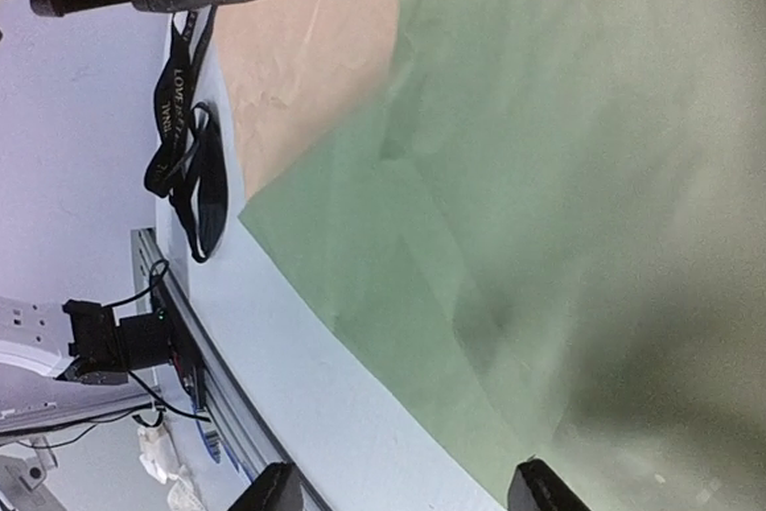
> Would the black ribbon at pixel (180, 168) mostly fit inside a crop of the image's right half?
No.
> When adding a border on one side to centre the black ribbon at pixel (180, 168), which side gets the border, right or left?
Left.
